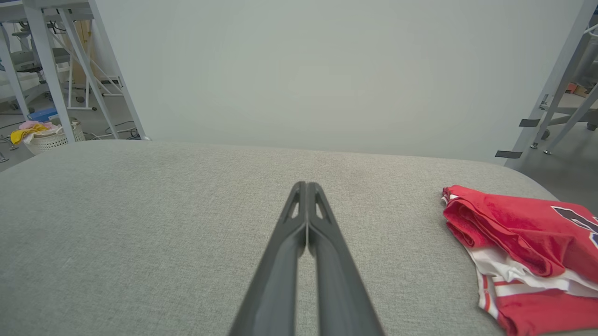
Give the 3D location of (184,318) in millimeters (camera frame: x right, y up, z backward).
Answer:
(-103, -139, -204)

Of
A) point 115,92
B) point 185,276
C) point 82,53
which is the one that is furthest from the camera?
point 115,92

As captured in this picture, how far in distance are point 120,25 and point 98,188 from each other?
1.861 ft

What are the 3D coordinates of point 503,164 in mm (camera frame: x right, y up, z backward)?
(596, 7, -642)

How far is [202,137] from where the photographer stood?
80.7cm

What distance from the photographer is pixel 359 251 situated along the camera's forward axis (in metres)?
0.257

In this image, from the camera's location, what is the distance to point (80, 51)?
119.6cm

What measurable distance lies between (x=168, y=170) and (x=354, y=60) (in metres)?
0.495

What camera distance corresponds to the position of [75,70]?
2171 millimetres

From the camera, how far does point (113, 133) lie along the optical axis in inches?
56.21

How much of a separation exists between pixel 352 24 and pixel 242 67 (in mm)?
312

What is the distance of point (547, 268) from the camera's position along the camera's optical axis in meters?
0.189

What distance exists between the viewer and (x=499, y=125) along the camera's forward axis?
23.17 inches

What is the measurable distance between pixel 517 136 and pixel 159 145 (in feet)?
2.998

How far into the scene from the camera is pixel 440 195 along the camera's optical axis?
0.346m

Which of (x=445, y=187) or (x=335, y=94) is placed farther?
(x=335, y=94)

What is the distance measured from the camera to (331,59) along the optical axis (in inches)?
22.97

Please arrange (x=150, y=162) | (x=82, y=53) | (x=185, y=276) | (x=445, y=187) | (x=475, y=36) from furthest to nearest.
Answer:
1. (x=82, y=53)
2. (x=475, y=36)
3. (x=150, y=162)
4. (x=445, y=187)
5. (x=185, y=276)

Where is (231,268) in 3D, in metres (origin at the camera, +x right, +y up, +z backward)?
(-0.070, -0.108, -0.242)

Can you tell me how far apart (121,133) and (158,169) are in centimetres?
153.1

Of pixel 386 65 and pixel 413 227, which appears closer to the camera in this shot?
pixel 413 227

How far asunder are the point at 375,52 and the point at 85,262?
25.90 inches

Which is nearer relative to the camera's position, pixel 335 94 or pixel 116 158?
pixel 116 158
